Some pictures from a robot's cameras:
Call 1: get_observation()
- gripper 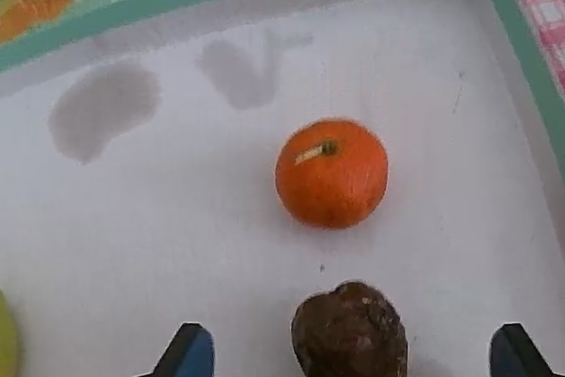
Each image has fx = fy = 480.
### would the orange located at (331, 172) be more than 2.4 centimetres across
Yep.

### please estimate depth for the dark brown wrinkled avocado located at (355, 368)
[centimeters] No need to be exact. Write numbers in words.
Twelve centimetres.

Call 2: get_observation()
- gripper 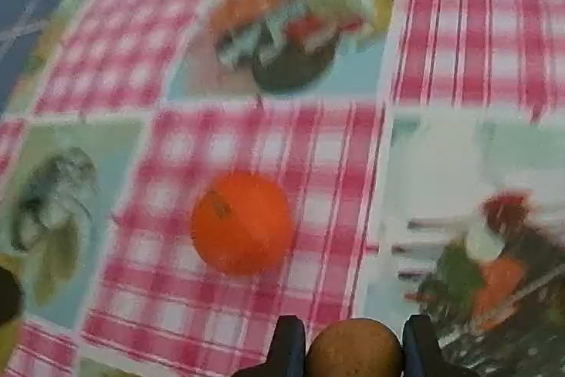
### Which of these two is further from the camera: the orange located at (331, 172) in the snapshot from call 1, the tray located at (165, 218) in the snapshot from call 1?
The tray.

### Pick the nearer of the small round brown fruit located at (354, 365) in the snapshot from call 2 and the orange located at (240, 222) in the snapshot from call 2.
The small round brown fruit.

